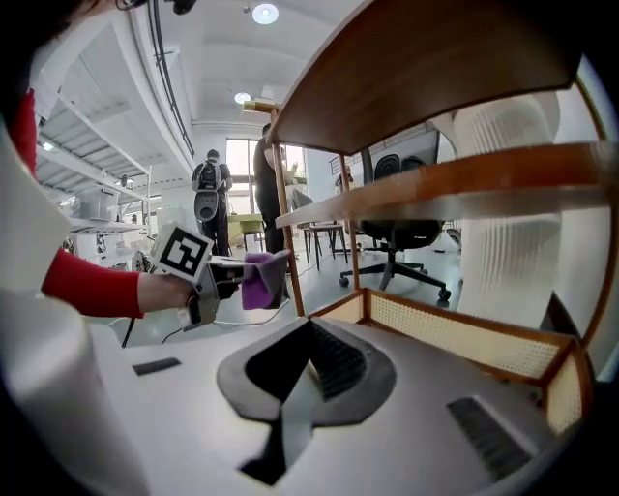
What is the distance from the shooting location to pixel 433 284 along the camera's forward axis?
25.02 inches

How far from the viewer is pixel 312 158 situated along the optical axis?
5.490 metres

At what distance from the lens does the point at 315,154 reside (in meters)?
5.502

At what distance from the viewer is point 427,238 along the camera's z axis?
23.39 inches

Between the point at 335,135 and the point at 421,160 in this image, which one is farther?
the point at 421,160

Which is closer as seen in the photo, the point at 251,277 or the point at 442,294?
the point at 251,277

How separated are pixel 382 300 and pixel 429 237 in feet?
1.377

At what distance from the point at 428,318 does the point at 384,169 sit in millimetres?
619

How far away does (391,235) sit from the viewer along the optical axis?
0.604 m

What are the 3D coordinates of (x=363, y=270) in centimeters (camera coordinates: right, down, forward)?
(35.8, 15.6, 97.7)

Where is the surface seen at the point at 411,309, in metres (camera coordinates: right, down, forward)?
(0.289, 0.177, 0.356)

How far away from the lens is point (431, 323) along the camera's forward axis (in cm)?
30.1

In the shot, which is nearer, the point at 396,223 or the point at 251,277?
the point at 251,277

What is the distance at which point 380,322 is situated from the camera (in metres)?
0.466

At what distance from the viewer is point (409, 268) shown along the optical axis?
76.5cm

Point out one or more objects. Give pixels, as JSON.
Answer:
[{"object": "cane-edged bottom shelf", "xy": [455, 333]}]

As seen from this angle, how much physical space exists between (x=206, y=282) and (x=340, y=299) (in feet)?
1.258

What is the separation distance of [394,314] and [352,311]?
0.144m
